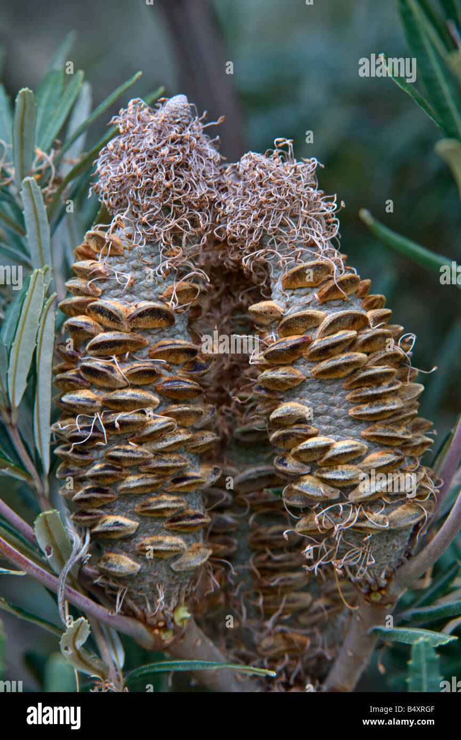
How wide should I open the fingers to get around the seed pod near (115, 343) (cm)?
0.6 cm
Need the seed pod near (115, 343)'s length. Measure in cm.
1.8 cm
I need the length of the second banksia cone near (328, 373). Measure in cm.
12.9 cm
